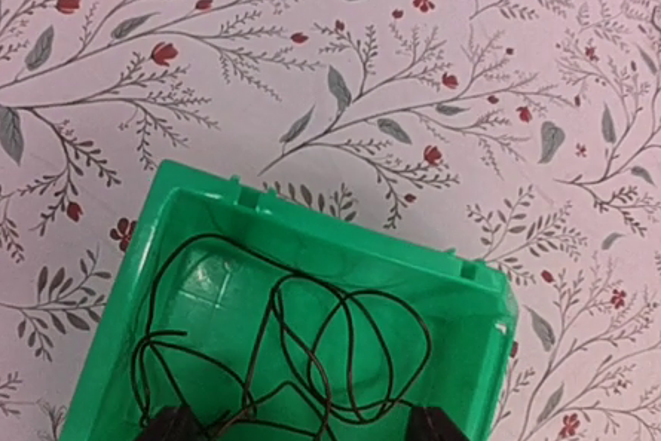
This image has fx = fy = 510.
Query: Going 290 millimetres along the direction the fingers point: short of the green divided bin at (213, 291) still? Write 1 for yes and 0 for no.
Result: 0
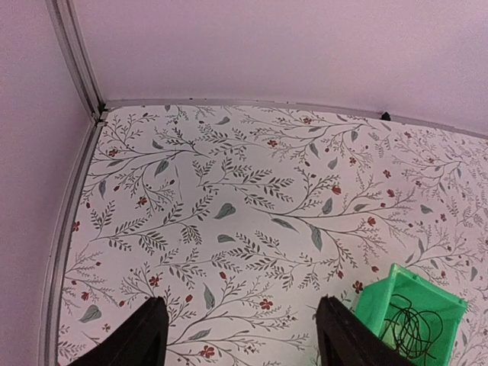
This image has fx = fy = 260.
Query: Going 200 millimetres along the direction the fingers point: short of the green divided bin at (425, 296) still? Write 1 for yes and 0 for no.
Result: 0
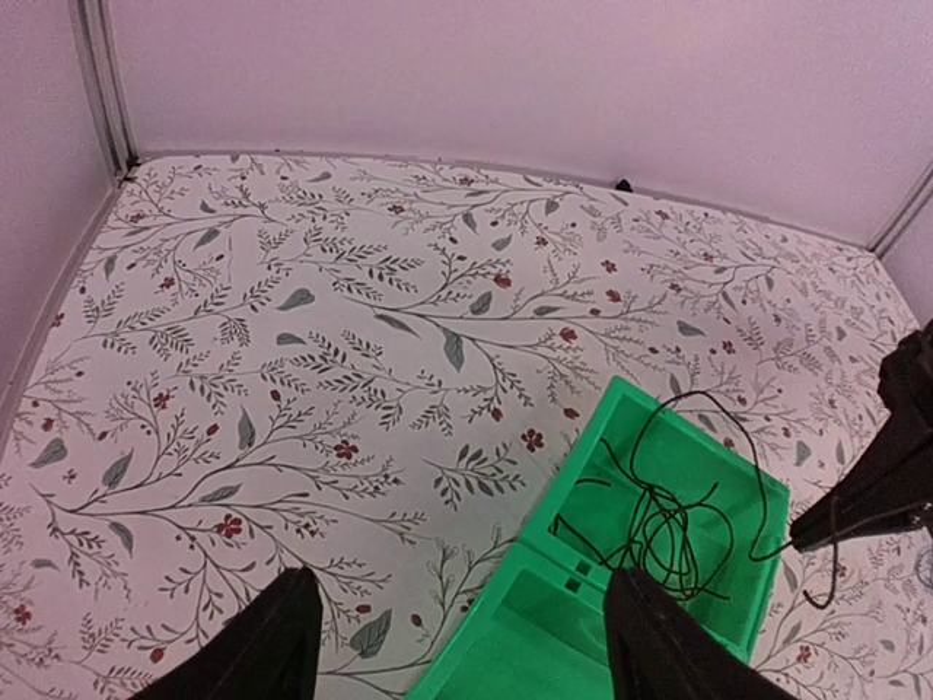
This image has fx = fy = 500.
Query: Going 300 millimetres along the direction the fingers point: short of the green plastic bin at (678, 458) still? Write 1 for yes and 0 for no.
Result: 0
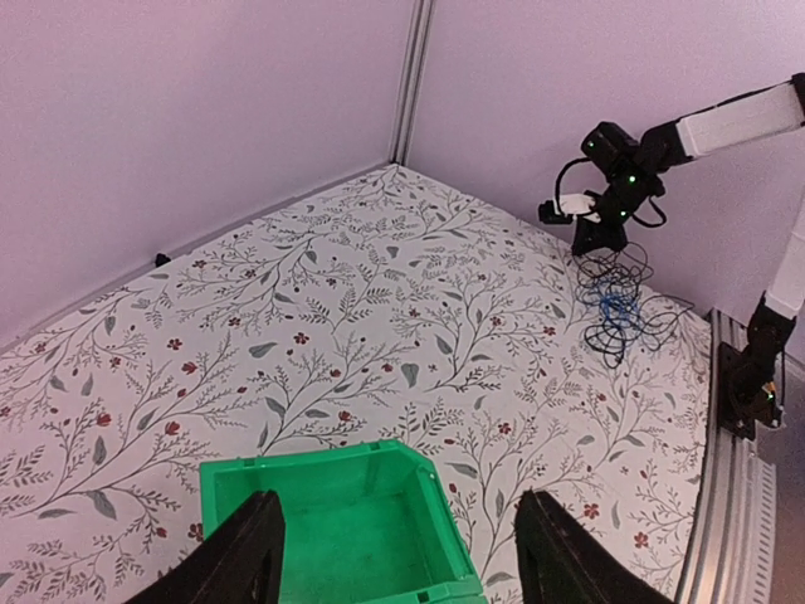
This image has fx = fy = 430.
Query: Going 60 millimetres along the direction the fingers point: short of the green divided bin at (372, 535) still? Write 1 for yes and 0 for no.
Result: 1
